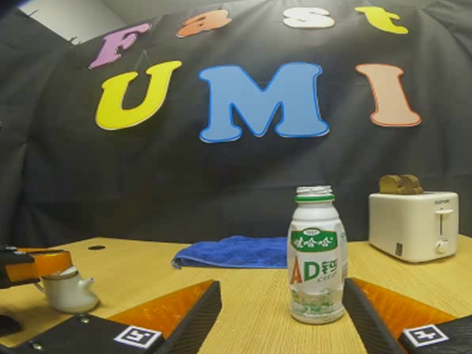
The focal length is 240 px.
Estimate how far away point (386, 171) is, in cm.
59.8
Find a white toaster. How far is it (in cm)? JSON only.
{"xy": [412, 218], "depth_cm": 39.2}
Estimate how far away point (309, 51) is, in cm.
57.0
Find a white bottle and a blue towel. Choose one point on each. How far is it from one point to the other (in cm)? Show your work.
White bottle: pixel (317, 236), depth ≈ 22.6 cm
Blue towel: pixel (239, 252), depth ≈ 48.7 cm
Gap in the image plane ≈ 12.9 cm
Depth gap = 48.7 − 22.6 = 26.1 cm
Total distance = √(gap in the image plane² + depth gap²) = √(12.9² + 26.1²) = 29.1 cm
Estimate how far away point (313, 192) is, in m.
0.23
